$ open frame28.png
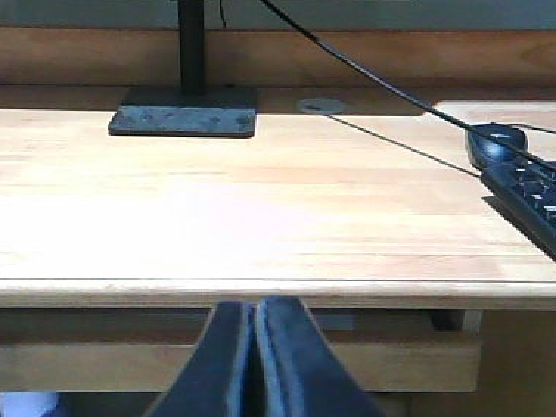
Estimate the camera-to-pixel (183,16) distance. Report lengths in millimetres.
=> About 926 mm.
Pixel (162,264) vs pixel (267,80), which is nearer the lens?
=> Pixel (162,264).
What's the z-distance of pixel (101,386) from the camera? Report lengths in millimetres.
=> About 615 mm.
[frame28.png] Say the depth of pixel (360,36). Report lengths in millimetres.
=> About 1022 mm.
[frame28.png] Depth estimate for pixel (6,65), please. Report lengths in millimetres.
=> About 1010 mm.
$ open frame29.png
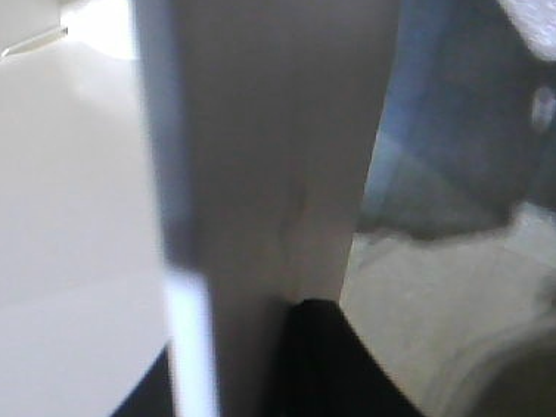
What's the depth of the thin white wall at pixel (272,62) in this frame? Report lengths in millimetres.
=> About 104 mm.
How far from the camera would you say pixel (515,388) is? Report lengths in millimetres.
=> About 770 mm.
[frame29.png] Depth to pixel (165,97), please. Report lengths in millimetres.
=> About 70 mm.
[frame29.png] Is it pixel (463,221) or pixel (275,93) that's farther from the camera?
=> Pixel (463,221).
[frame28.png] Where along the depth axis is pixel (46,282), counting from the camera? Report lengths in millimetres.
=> About 561 mm.
